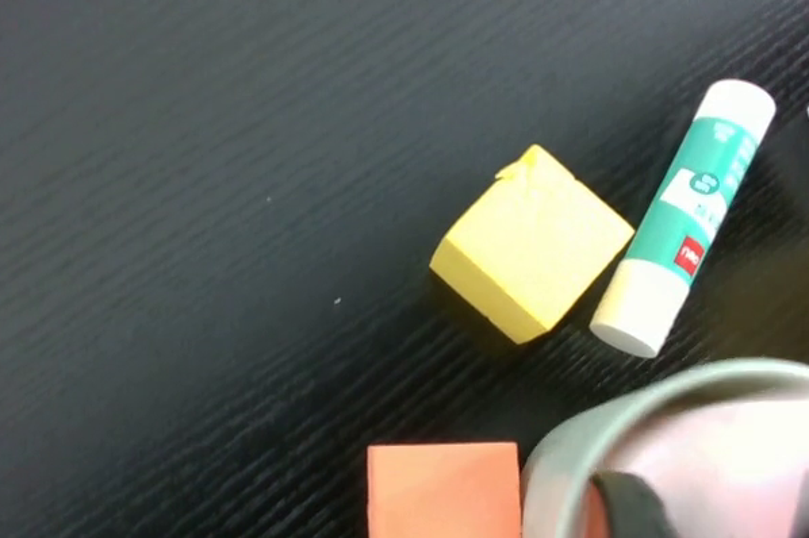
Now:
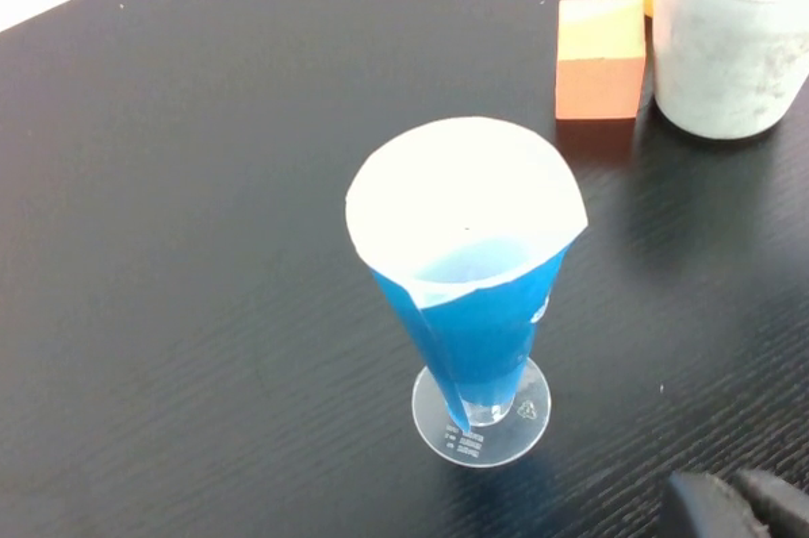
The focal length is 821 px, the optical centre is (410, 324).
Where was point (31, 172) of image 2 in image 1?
out of view
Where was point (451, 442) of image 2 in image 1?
out of view
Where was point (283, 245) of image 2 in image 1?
out of view
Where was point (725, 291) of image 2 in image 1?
out of view
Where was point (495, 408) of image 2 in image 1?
out of view
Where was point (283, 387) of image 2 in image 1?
out of view
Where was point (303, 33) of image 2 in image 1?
out of view
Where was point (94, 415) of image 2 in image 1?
out of view
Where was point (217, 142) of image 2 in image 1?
out of view
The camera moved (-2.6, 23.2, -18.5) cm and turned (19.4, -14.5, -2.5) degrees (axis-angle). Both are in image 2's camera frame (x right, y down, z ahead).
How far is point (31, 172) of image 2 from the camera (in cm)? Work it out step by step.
Same point in image 1: out of view, so can't triangulate
Estimated depth ~ 41.6 cm
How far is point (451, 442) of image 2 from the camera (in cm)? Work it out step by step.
Same point in image 1: out of view, so can't triangulate
Estimated depth ~ 30.9 cm
